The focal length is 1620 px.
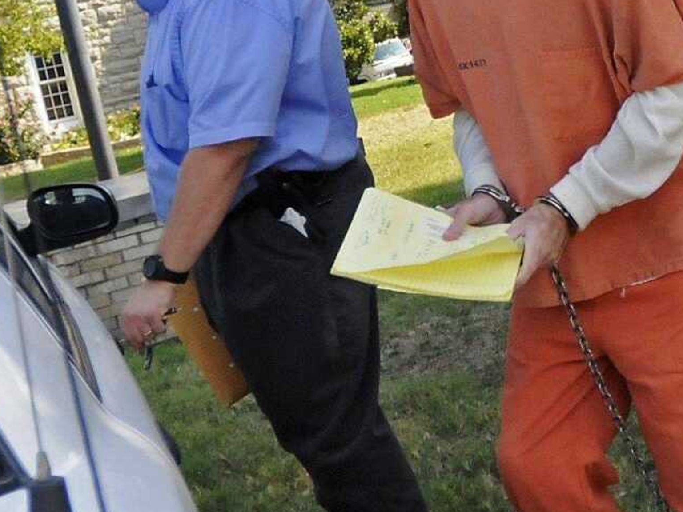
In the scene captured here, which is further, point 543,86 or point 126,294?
point 126,294

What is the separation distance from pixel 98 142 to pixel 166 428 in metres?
3.92

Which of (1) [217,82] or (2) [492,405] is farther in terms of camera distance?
(2) [492,405]

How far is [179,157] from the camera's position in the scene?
3.81 metres

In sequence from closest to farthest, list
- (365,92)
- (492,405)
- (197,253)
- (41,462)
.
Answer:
(41,462) < (197,253) < (492,405) < (365,92)

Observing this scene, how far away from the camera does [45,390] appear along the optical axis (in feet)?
8.22

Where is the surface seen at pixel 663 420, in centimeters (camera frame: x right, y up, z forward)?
(63, -32, 315)

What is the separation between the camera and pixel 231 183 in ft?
11.6

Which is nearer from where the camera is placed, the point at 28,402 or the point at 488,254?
the point at 28,402

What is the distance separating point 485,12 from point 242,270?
2.98 ft

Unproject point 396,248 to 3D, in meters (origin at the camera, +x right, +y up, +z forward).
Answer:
(0.10, 0.01, 3.04)

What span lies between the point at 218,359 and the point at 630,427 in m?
1.97

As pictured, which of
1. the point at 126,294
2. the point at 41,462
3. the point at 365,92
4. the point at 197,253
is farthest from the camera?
the point at 365,92

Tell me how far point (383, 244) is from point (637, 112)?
0.54 metres

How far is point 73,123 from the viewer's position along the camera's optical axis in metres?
35.9

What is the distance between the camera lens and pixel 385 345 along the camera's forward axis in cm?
792

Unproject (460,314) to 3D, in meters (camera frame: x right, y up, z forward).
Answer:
(0.60, -0.30, 8.24)

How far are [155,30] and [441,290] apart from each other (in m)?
1.08

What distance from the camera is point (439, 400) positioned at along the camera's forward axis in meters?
6.51

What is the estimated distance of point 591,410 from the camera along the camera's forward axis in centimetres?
332

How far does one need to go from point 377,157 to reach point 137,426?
1348 cm

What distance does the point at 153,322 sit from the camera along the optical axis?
362 cm

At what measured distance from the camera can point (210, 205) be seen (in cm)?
351
